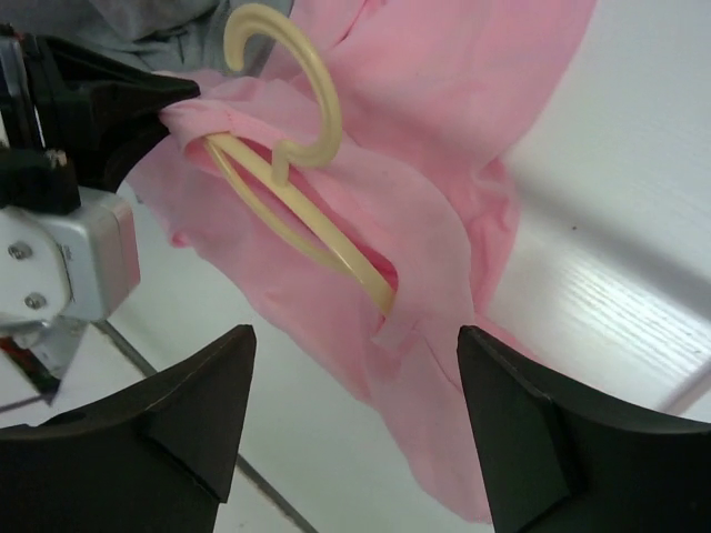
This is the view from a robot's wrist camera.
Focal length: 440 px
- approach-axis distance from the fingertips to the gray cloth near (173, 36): 39.8 centimeters.
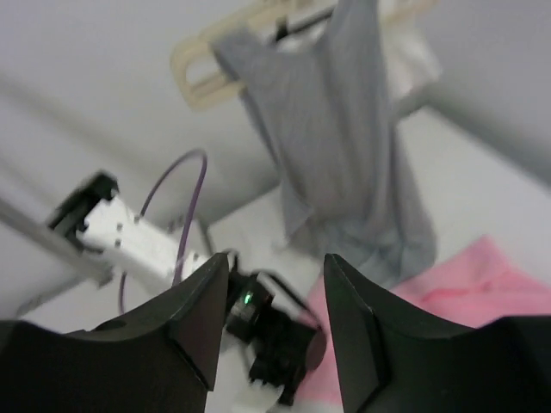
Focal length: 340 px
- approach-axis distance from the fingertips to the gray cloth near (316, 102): 34.6 centimeters.
